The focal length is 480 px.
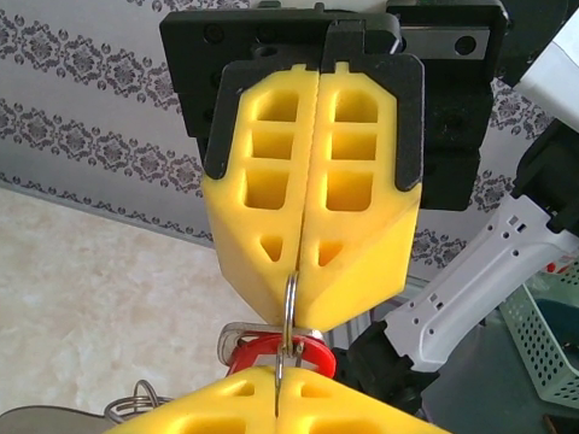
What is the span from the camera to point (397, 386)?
48.4 centimetres

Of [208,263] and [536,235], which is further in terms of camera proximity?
[208,263]

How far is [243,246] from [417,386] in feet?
1.472

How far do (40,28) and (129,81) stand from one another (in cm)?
13.5

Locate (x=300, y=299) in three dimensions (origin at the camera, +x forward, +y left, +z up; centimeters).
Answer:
(9.8, -0.2, -1.7)

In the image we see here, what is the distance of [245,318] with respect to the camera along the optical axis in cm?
65.7

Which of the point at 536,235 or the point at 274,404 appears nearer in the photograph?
the point at 274,404

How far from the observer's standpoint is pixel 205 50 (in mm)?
145

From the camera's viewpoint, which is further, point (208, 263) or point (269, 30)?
point (208, 263)

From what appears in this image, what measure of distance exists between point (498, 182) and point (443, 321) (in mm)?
366

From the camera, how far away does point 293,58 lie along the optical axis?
129mm

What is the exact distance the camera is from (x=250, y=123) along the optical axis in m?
0.117

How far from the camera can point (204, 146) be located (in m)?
0.179

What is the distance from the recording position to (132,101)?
2.282 feet

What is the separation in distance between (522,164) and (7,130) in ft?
2.372

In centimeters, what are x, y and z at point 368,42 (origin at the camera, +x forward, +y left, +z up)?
(12.8, -2.1, 4.7)

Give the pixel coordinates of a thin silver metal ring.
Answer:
(286, 341)

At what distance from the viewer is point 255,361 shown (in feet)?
0.333
